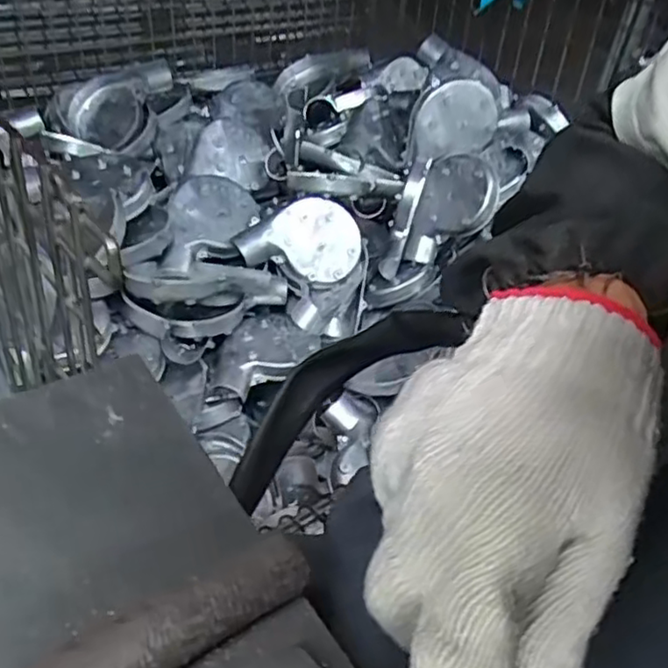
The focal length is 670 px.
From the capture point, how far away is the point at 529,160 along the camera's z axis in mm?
1167

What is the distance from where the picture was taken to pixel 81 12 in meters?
1.25

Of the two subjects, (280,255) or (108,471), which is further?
(280,255)

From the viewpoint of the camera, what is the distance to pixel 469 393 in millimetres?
243

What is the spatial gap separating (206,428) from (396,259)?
43.0 centimetres

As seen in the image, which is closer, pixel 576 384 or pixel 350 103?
pixel 576 384

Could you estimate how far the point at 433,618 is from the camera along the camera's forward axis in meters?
0.20

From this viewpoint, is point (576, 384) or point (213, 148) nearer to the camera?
point (576, 384)

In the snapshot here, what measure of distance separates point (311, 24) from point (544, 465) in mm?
1641

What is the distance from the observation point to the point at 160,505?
0.38 m

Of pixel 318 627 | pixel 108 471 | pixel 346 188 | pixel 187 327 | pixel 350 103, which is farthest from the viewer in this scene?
pixel 350 103

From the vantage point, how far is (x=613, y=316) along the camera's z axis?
0.839 ft

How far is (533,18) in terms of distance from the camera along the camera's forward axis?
54.12 inches

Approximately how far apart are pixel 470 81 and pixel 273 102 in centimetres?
40.7

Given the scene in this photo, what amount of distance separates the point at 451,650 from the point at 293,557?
0.469ft

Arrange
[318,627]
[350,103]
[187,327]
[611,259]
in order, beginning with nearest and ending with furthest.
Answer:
[611,259] → [318,627] → [187,327] → [350,103]

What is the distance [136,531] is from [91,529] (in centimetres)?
2.4

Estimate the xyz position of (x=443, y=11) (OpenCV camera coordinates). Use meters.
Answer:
(0.239, -0.706, 1.479)

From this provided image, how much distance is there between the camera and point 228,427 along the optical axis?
1.05 metres

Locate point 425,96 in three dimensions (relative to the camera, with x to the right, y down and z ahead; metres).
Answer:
(0.161, -0.419, 1.190)

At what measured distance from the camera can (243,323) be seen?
3.494 feet

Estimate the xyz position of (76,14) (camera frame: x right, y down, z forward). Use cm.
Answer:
(-48.7, -60.5, 125.1)

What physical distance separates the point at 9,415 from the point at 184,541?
0.480 ft
